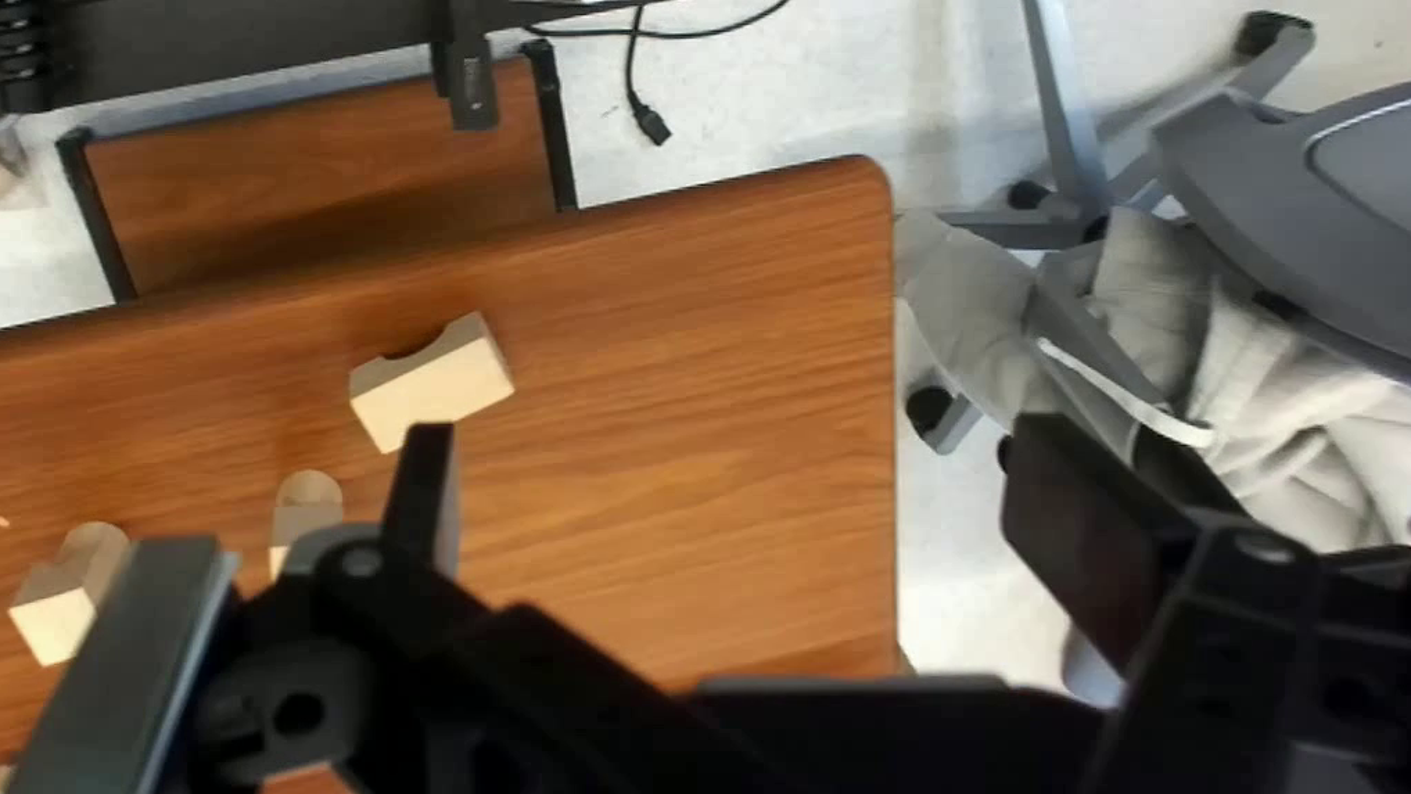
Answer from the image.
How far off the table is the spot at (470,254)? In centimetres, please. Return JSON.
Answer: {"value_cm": 0.0}
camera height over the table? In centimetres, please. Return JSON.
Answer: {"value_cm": 40.0}
